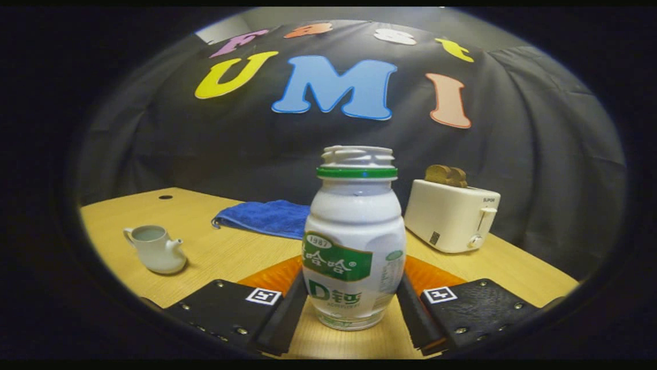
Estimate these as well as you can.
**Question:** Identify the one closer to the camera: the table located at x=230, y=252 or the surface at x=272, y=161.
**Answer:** The table located at x=230, y=252

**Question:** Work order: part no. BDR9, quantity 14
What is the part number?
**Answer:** BDR9

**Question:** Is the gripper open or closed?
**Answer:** Open, around the bottle

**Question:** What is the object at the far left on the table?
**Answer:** A small pale teapot

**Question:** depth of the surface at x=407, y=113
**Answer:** ~0.440 m

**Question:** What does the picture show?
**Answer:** A fisheye view of a gripper around a white bottle on a wooden table, with a small teapot, a blue cloth and a white toaster nearby and colorful letters on a black curtain behind.

